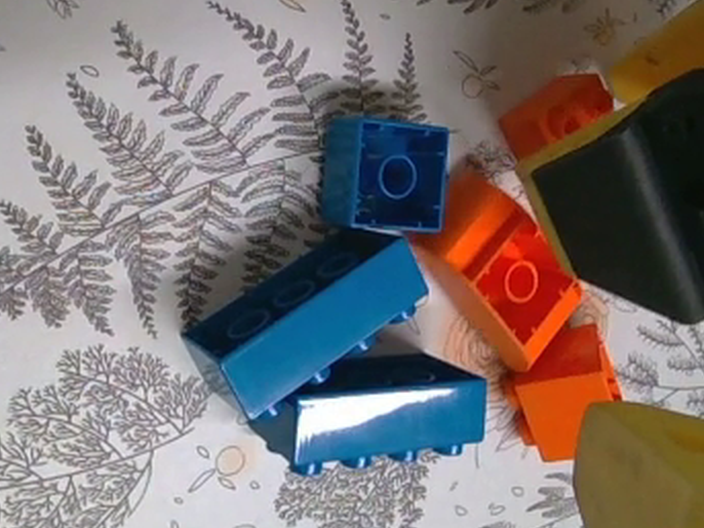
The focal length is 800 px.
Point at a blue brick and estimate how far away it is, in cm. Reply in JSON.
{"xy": [382, 405], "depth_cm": 22.2}
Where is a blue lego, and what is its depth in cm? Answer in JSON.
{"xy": [323, 307], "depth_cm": 21.5}
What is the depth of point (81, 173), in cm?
22.0
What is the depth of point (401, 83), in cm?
26.1
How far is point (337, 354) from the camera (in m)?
0.217
